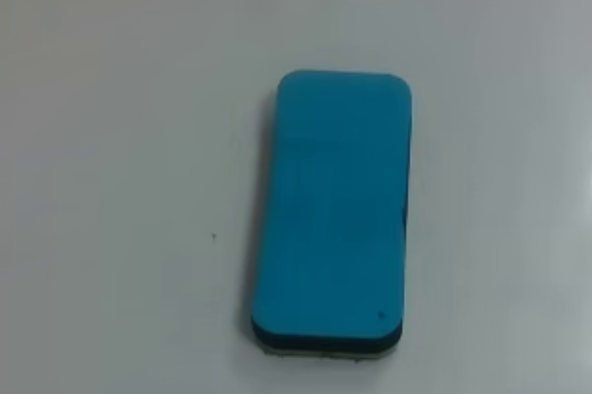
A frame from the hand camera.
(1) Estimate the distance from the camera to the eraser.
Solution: 396 millimeters
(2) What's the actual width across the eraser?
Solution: 50 millimeters
